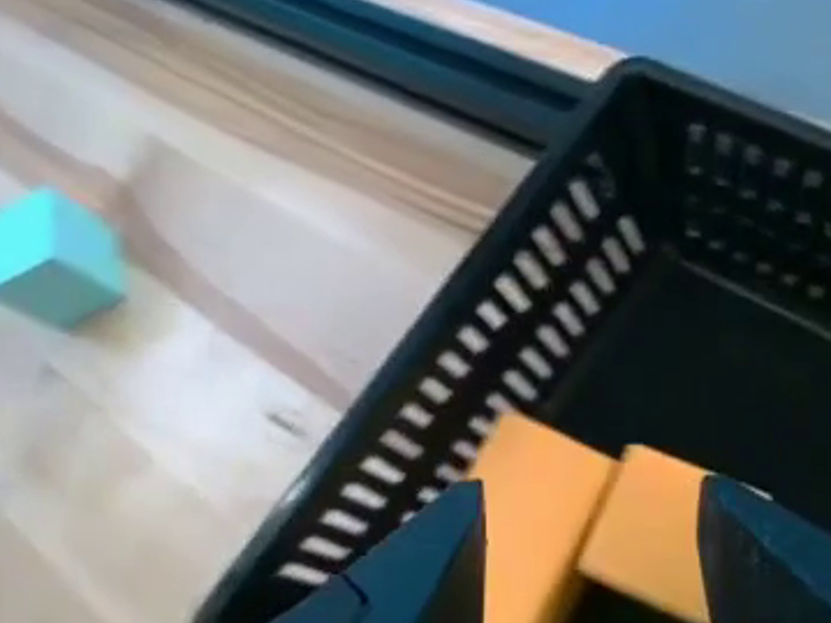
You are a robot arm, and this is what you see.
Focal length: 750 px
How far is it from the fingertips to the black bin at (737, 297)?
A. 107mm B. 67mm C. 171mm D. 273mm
A
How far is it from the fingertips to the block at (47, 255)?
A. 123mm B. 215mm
B
